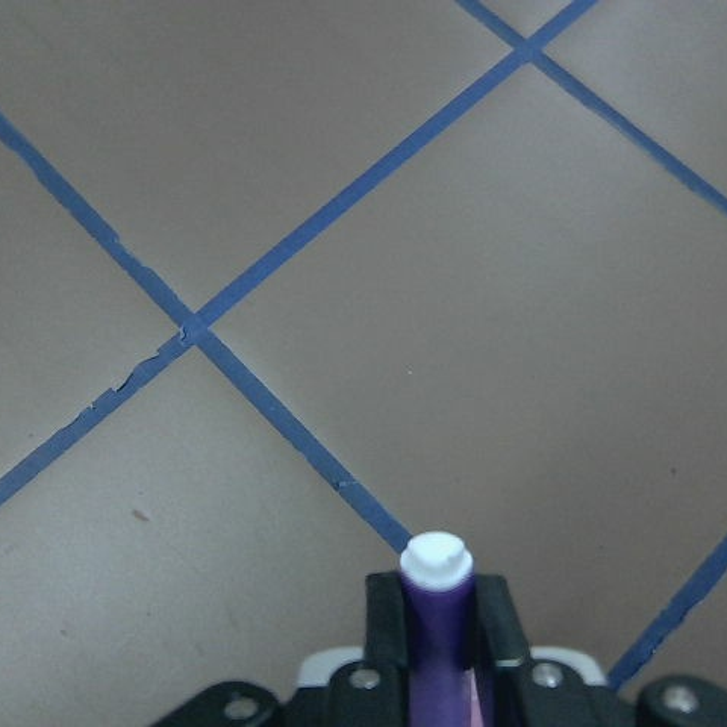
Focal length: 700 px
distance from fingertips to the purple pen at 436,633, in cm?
1.5 cm.
